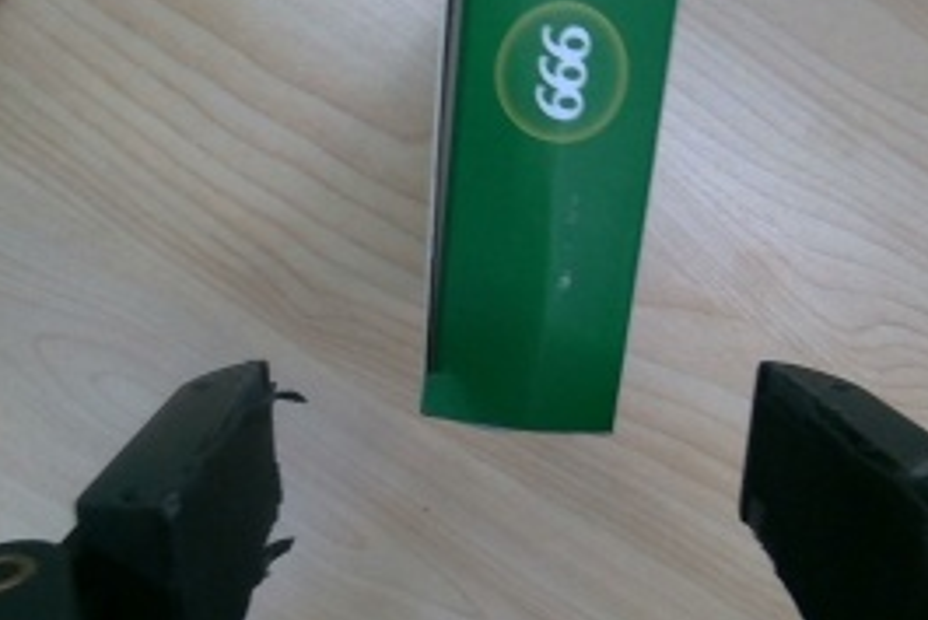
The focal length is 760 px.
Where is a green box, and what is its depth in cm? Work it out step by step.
Position in the image: (562, 12)
Opposite edges: (439, 173), (644, 195)
Apparent size = sqrt((644 - 439)^2 + (195 - 173)^2) = 206 px
Physical size ≈ 2.7 cm
Depth = focal length * physical size / apparent size = 760 * 2.7 / 206 = 10.0 cm
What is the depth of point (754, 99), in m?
0.234
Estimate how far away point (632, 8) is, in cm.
9.3
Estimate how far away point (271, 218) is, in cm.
23.6
